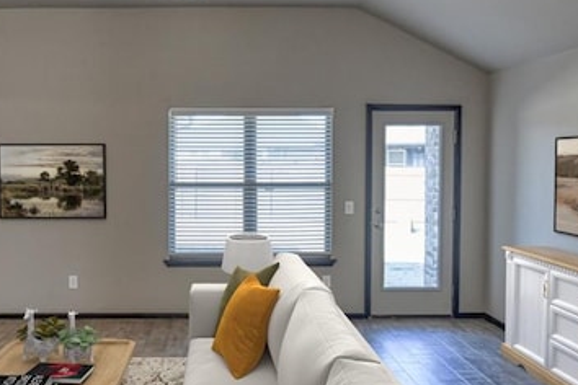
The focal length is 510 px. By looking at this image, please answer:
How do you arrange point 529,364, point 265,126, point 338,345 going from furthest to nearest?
point 265,126 → point 529,364 → point 338,345

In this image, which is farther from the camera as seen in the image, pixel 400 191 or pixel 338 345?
pixel 400 191

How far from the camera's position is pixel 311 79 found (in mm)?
5099

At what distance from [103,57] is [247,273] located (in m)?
2.82

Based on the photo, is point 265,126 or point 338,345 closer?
point 338,345

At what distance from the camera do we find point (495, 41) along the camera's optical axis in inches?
181

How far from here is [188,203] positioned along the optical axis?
16.4ft

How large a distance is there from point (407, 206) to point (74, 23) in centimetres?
378

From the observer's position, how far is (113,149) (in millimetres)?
4791

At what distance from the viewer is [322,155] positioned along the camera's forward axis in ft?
17.0

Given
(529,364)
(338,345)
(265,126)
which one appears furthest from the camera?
(265,126)

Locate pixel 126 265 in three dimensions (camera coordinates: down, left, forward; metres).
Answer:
(0.72, 1.62, 4.88)

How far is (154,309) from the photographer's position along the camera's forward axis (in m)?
4.95

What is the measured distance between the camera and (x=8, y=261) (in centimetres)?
470

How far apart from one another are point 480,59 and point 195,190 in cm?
300

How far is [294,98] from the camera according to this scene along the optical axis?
5083 millimetres

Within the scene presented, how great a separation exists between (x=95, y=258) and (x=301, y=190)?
2.16 meters

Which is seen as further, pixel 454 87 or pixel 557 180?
pixel 454 87

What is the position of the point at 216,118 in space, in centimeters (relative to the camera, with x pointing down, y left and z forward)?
(-75, 74, 500)

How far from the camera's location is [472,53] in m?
5.02

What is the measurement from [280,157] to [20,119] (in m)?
2.60

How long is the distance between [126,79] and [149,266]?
187 centimetres

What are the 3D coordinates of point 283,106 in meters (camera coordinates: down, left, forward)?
(-0.86, 0.08, 5.07)
